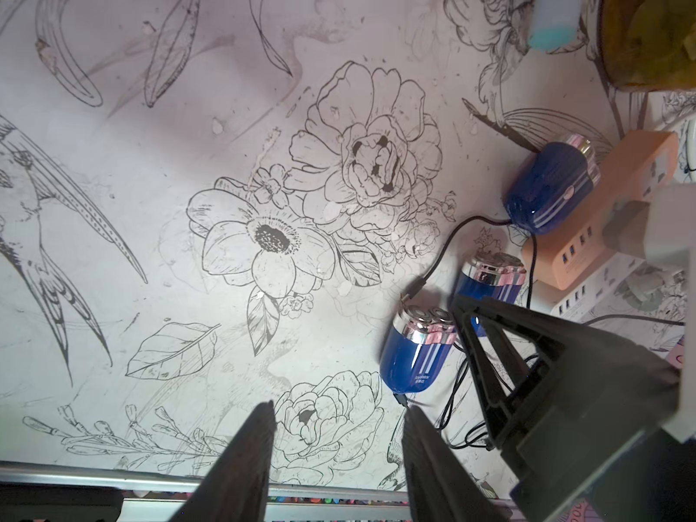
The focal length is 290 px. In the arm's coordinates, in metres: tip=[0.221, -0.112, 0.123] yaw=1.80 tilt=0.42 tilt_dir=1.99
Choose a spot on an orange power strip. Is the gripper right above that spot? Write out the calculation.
Orange power strip: at (640, 165)
Where the gripper would land: (270, 272)
Offset right in the picture ≈ 0.322 m
Offset up in the picture ≈ 0.051 m
Picture right, in the arm's axes = (cos(yaw), sin(yaw)) = (cos(1.80), sin(1.80)) = (-0.227, 0.974)
Picture up, in the arm's axes = (-sin(yaw), cos(yaw)) = (-0.974, -0.227)
Move = offset right · picture right + offset up · picture up = 0.322 · (-0.227, 0.974) + 0.051 · (-0.974, -0.227) = (-0.123, 0.302) m
Goal = tip + move = (0.221, -0.112) + (-0.123, 0.302) = (0.098, 0.190) m
Length of the move = √((-0.123)² + 0.302²) = 0.326 m
Lined up (within 0.02 m)? 0.326 ≥ 0.02, so no
